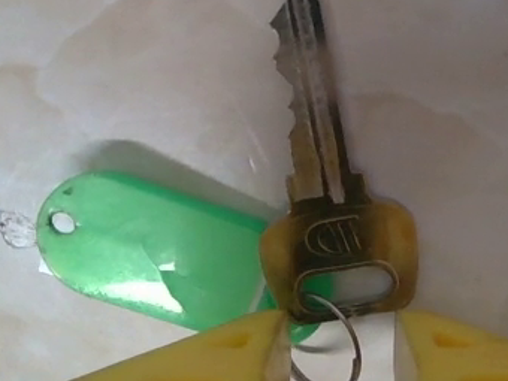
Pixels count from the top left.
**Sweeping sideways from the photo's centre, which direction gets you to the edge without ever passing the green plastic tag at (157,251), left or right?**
right

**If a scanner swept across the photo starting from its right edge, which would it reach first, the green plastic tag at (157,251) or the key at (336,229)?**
the key

